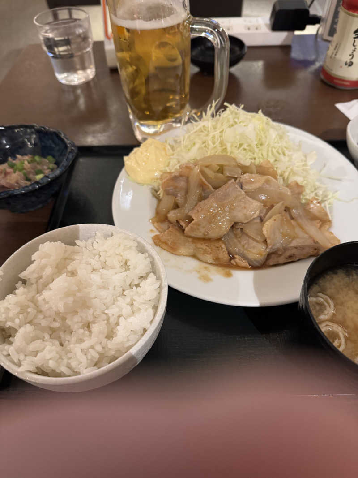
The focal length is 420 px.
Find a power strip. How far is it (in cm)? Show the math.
Location: (255, 31)
Endpoints: (214, 19), (291, 40)
Apparent size = sqrt((291 - 214)^2 + (40 - 19)^2) = 80 px
Real size: about 11.0 cm
Distance from the camera = focal length * real size / apparent size = 420 * 11.0 / 80 = 57.8 cm
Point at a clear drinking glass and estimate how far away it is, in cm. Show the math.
Location: (68, 43)
Endpoints: (55, 8), (81, 83)
Apparent size = sqrt((81 - 55)^2 + (83 - 8)^2) = 79 px
Real size: about 9.9 cm
Distance from the camera = focal length * real size / apparent size = 420 * 9.9 / 79 = 52.6 cm
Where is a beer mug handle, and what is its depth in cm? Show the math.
Location: (219, 57)
Endpoints: (208, 18), (217, 108)
Apparent size = sqrt((217 - 208)^2 + (108 - 18)^2) = 90 px
Real size: about 8.7 cm
Distance from the camera = focal length * real size / apparent size = 420 * 8.7 / 90 = 40.6 cm
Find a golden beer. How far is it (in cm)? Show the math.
Location: (154, 61)
Endpoints: (148, 3), (160, 122)
Apparent size = sqrt((160 - 148)^2 + (122 - 3)^2) = 120 px
Real size: about 11.3 cm
Distance from the camera = focal length * real size / apparent size = 420 * 11.3 / 120 = 39.5 cm
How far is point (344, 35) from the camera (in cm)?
46.2
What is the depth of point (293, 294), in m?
0.303
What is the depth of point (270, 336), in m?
0.309
